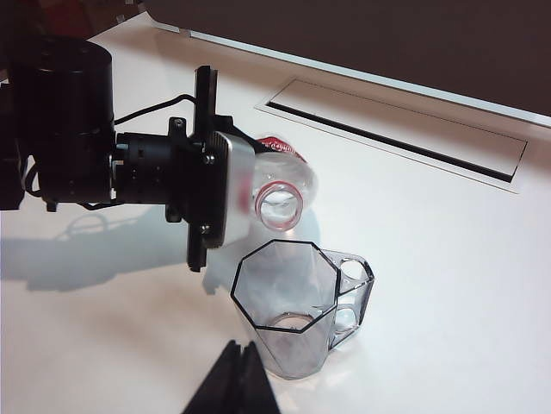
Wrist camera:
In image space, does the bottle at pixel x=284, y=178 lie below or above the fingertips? above
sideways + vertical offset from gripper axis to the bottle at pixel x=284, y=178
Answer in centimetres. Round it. right by 1 cm, then down by 5 cm
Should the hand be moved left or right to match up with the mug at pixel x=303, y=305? right
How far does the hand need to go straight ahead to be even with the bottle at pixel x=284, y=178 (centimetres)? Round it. approximately 19 cm
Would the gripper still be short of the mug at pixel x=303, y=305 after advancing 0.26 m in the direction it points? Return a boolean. false
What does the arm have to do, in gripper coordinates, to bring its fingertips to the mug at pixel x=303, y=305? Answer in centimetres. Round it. right by 3 cm, then down by 19 cm, then forward by 20 cm
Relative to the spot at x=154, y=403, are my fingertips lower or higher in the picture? higher
